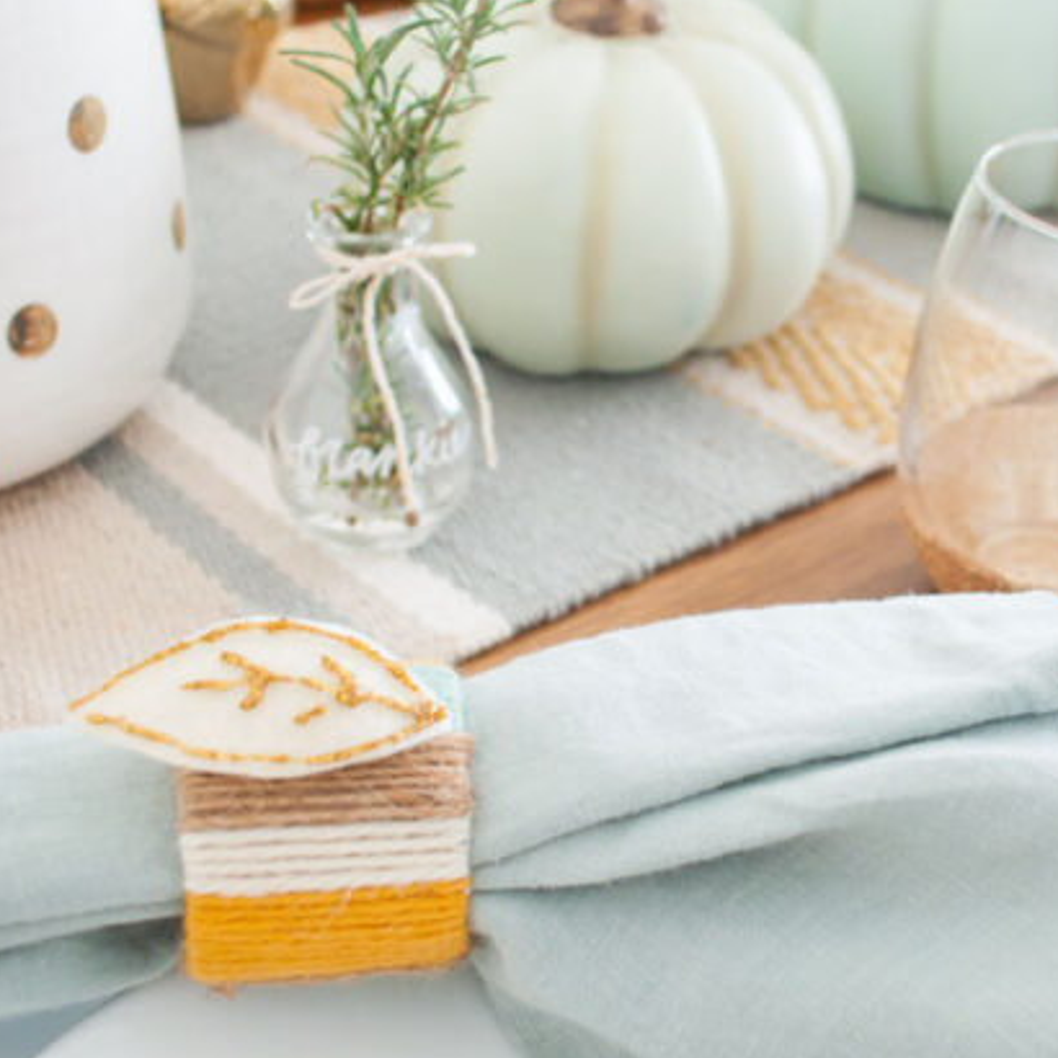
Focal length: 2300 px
**The small pale green pumpkin seen at (643, 166): less than 15 inches from camera?**
No.

**Estimate how far from the lens the gold napkin ring seen at (303, 798) is. In inches, please. Answer in a sentence.**
In this image, the depth of the gold napkin ring seen at (303, 798) is roughly 15.0 inches.

**How far is the spot at pixel (785, 785) from where the picture was taken (inches)? Answer in a sentence.**
The camera sees the spot at pixel (785, 785) at a depth of 15.6 inches.

**hey which is further back, the spot at pixel (509, 501) or the spot at pixel (713, 783)
Answer in a sentence.**
Comparing the spot at pixel (713, 783) and the spot at pixel (509, 501), the more distant object is the spot at pixel (509, 501).

**Give the depth of the spot at pixel (870, 979) relative to the camera. In inches, please. Answer in a sentence.**
The spot at pixel (870, 979) sits 15.1 inches from the camera.

**Based on this photo, what's the distance between the small pale green pumpkin seen at (643, 166) and the gold napkin ring seen at (303, 798) (inches)? Answer in a sentence.**
The distance from the small pale green pumpkin seen at (643, 166) to the gold napkin ring seen at (303, 798) is 10.9 inches.

